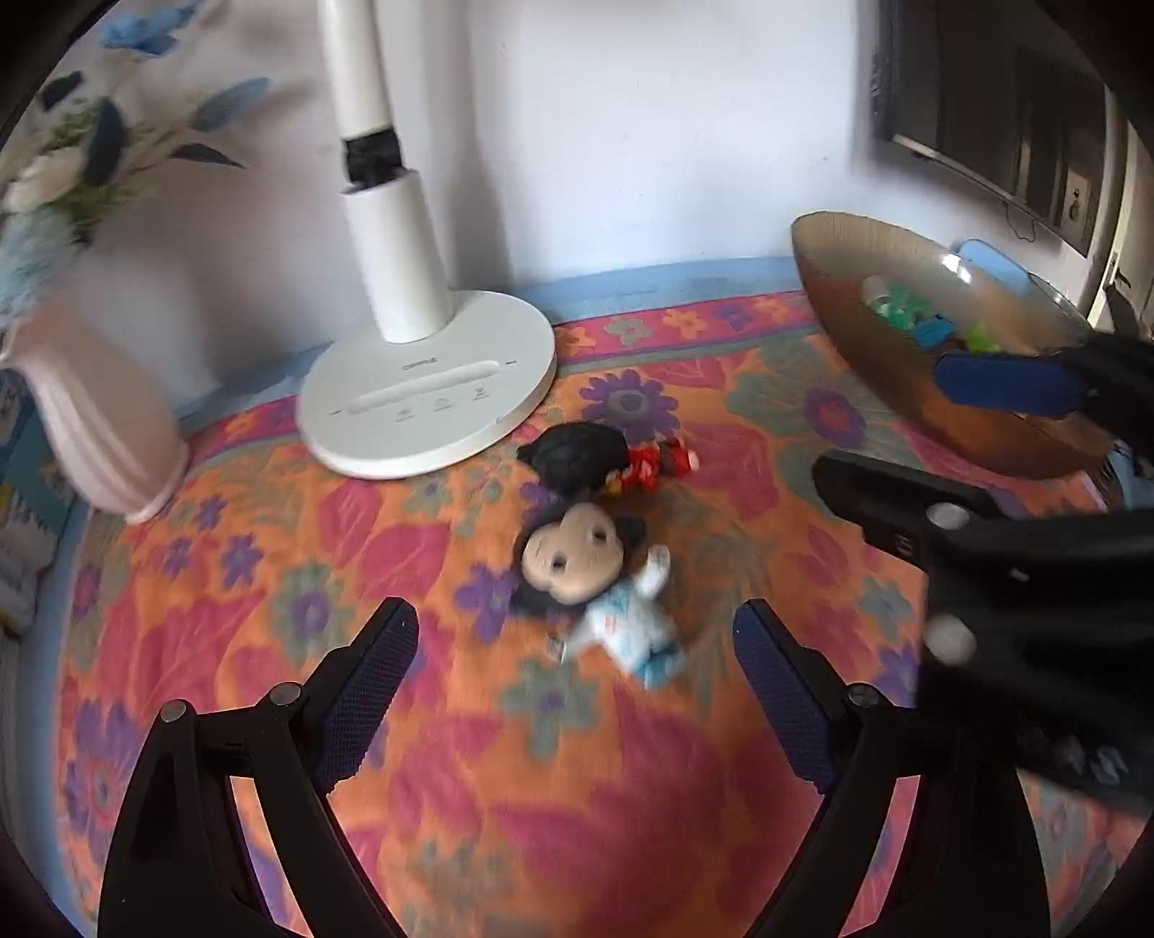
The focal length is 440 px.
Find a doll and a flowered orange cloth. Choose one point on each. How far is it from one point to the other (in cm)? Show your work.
Doll: at (570, 558), depth ≈ 13.3 cm
Flowered orange cloth: at (526, 796), depth ≈ 11.4 cm
Difference in the image plane ≈ 7.7 cm
Depth difference = 13.3 − 11.4 = 1.9 cm
Total distance = √(difference in the image plane² + depth difference²) = √(7.7² + 1.9²) = 7.9 cm
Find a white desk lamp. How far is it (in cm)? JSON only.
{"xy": [446, 372], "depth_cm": 22.4}
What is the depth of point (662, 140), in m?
0.263
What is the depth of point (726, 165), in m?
0.288
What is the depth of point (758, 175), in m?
0.298
